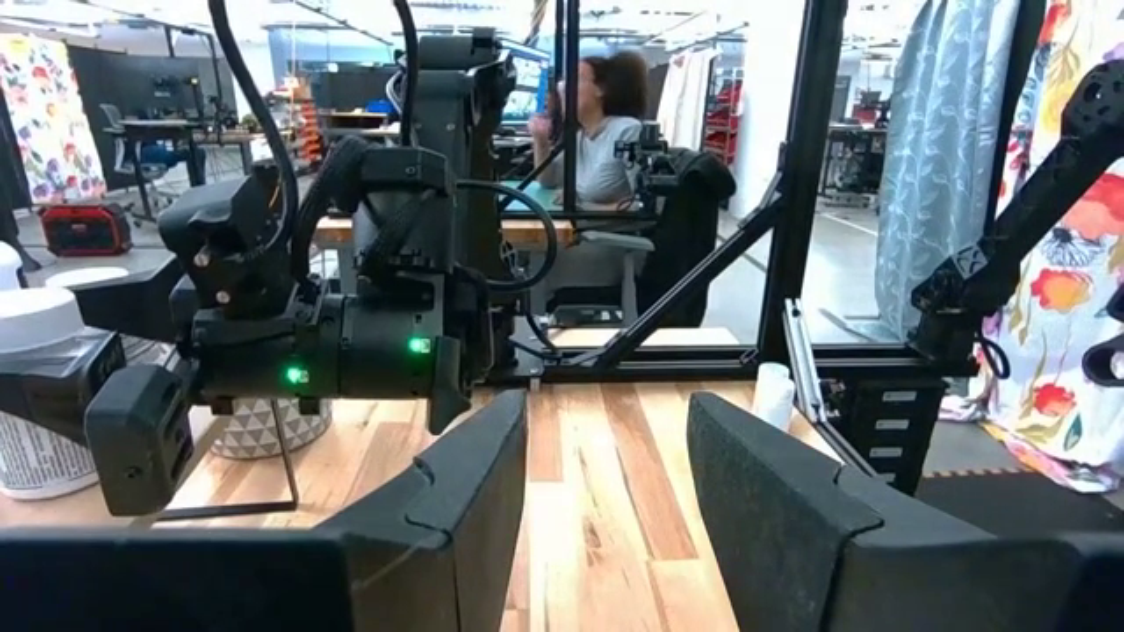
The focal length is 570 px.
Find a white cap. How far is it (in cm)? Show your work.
Position in the image: (41, 316)
Edge pixels: (42, 288), (42, 346)
Size in pixels = 346 - 288 = 58 px
True size ~ 2.9 cm
Distance from the camera = focal length * true size / size in pixels = 570 * 2.9 / 58 = 28.5 cm
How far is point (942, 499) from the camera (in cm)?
189.9
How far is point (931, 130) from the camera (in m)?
2.426
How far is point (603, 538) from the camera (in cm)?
47.5
